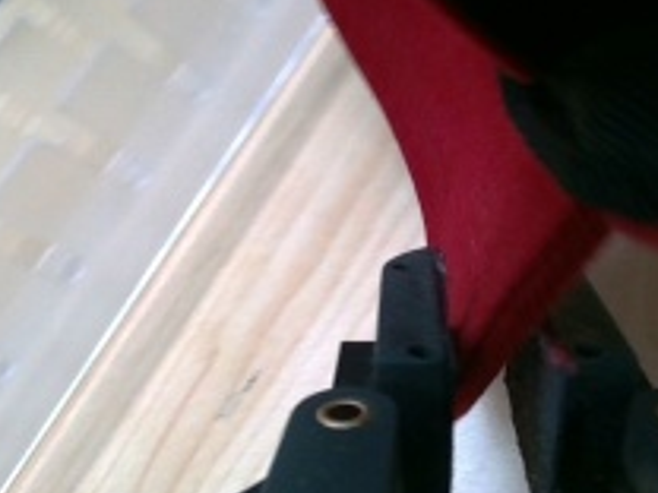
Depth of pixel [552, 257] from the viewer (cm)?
7.8 centimetres

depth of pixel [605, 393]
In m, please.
0.074 metres

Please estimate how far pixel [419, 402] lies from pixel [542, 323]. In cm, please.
2.3 centimetres

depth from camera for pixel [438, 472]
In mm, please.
80 millimetres

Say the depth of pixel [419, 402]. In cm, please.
7.8 centimetres

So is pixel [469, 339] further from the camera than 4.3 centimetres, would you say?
yes

